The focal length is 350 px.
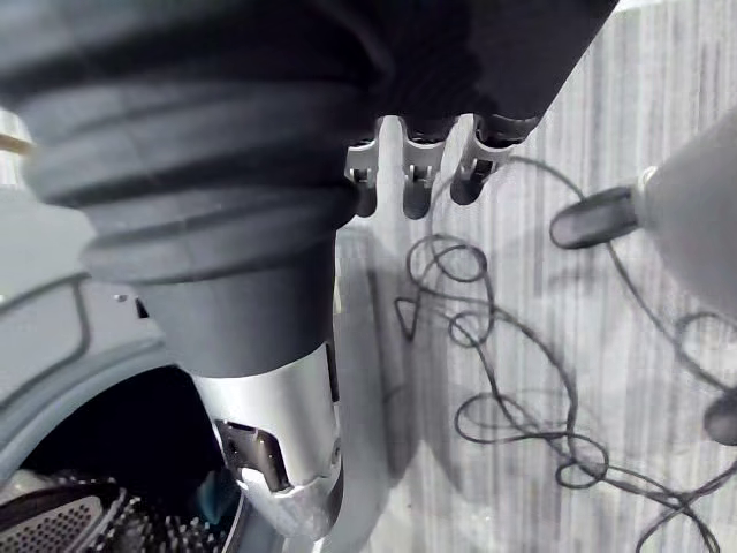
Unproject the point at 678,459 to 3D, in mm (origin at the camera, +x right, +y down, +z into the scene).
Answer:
(466, 246, 498)

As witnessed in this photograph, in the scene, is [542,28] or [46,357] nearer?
[542,28]

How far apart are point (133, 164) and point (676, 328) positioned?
0.644 meters

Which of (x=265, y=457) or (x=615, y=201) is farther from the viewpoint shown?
(x=615, y=201)

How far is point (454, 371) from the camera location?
2.029ft

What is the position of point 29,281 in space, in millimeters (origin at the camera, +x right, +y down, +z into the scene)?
(-196, -5, 206)

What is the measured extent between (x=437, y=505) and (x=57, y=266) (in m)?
0.709

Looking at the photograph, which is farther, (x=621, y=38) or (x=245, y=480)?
(x=621, y=38)

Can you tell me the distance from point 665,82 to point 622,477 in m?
0.568

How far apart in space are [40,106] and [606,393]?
662 mm

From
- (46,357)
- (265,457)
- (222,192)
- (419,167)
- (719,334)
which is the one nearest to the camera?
(222,192)

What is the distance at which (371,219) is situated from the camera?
25.09 inches

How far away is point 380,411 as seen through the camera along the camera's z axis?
66.5 cm

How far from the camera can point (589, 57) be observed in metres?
0.477

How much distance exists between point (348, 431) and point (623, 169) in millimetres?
550

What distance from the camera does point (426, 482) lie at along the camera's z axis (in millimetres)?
672

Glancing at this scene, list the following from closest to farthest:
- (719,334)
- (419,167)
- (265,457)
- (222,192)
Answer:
(222,192)
(265,457)
(419,167)
(719,334)

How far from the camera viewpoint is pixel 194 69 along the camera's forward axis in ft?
0.146

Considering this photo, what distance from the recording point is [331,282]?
77mm

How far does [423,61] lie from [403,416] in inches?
26.41

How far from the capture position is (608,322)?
0.512 metres

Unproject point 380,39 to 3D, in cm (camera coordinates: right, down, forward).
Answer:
(0.4, -4.4, 6.1)

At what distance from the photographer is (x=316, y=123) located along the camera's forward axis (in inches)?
2.26
